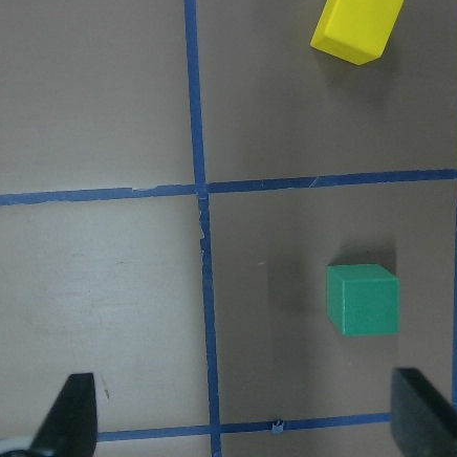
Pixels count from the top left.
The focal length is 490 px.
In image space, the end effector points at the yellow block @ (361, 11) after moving up.
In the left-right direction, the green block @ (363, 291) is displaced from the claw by one hundred twenty-two millimetres to the right.
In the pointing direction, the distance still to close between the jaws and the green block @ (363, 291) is two hundred forty-eight millimetres.
